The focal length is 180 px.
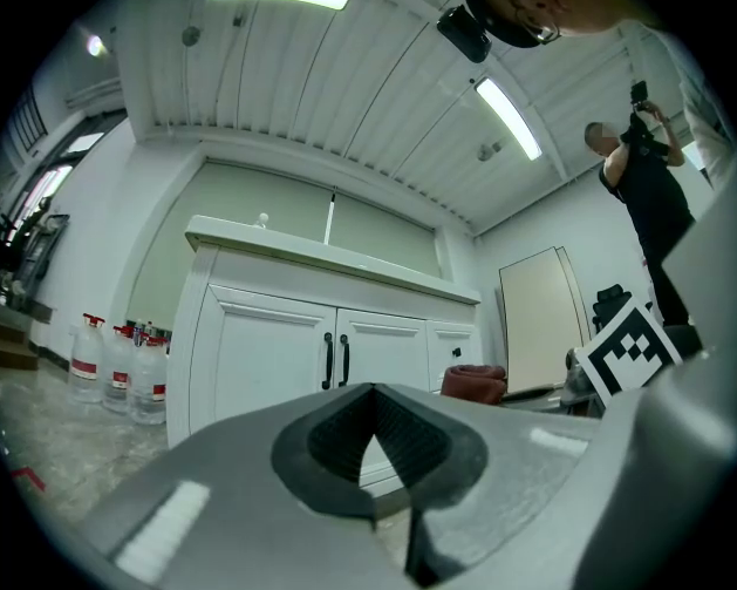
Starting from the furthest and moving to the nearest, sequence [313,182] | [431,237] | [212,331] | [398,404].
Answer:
[431,237], [313,182], [212,331], [398,404]

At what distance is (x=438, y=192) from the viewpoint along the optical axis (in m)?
2.38

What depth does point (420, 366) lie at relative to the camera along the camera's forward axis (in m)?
0.49

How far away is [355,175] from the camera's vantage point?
1964 mm

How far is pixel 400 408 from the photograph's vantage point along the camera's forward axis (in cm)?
8.1

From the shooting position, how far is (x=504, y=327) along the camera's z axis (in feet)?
7.09

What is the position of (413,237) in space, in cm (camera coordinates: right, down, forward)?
(65.9, -85.5, 250.9)

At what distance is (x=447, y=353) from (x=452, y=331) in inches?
3.46

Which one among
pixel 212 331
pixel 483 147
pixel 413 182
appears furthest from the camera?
pixel 413 182

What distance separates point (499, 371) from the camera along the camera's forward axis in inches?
5.63

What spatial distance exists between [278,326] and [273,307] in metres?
0.04

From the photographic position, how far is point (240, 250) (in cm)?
34.6

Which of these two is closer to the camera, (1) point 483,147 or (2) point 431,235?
(1) point 483,147

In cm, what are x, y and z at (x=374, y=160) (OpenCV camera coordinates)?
(7.2, -175.1, 196.9)

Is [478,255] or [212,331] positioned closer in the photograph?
[212,331]

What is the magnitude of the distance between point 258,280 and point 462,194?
300.7 cm

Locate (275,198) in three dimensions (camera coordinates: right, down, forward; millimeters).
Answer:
(-1039, -1080, 1715)

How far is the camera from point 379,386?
10.3 cm

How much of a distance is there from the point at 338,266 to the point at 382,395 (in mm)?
371

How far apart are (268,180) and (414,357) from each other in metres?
2.39

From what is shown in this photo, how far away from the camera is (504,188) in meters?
2.05

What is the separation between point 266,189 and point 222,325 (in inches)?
82.18

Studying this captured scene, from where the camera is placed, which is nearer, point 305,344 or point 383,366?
point 305,344
